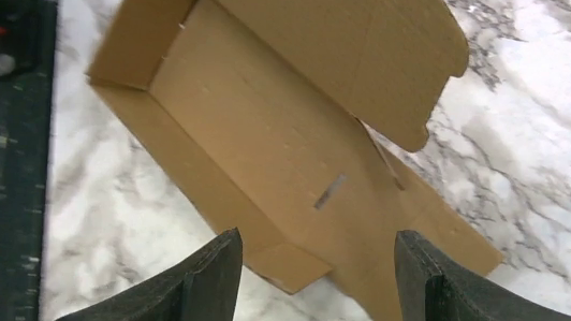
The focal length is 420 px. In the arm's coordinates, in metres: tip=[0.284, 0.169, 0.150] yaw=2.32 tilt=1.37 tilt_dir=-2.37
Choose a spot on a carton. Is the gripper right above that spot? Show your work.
Carton: at (200, 78)
Going straight down, the gripper lands at: (352, 315)
Error right in the image ≈ -0.101 m
Error up in the image ≈ 0.158 m
Image right, in the arm's axes = (cos(yaw), sin(yaw)) = (cos(2.32), sin(2.32)) = (-0.681, 0.732)
Image up, in the arm's axes = (-sin(yaw), cos(yaw)) = (-0.732, -0.681)
Move = error right × image right + error up × image up = -0.101 × (-0.681, 0.732) + 0.158 × (-0.732, -0.681) = (-0.047, -0.182) m
Goal = tip + move = (0.284, 0.169) + (-0.047, -0.182) = (0.237, -0.013) m
Distance to move = √((-0.047)² + (-0.182)²) = 0.188 m
Lined up (within 0.02 m)? 0.188 ≥ 0.02, so no
